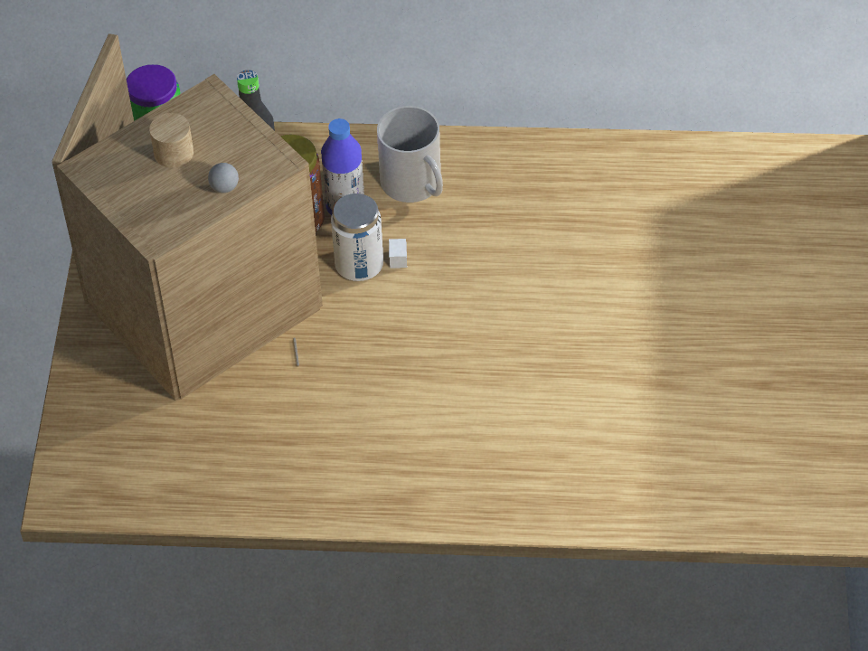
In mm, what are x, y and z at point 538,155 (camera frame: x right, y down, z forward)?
(157, -256, 3452)

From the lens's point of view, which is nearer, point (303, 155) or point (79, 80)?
point (303, 155)

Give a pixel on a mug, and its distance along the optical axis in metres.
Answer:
(410, 154), 3.315 metres

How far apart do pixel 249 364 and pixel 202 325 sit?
13.8 cm

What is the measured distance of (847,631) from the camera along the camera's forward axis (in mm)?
3666

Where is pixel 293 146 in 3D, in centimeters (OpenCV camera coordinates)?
(-20.1, -25.5, 327.6)

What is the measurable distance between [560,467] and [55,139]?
1610 mm

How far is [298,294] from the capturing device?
322.1cm

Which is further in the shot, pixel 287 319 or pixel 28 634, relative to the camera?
pixel 28 634

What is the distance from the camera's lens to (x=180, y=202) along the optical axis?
300.6cm

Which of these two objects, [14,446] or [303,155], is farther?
[14,446]

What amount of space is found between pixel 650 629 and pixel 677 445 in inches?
25.03

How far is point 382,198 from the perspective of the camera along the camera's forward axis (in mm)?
3407

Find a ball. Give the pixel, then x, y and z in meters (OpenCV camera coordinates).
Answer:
(222, 177), at (-0.275, -0.192, 2.983)

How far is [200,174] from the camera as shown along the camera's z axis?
3.03 meters

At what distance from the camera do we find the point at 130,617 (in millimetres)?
3710

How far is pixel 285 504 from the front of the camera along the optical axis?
308.4 cm

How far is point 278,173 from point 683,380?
639 mm

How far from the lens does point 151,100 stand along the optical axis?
3345 mm
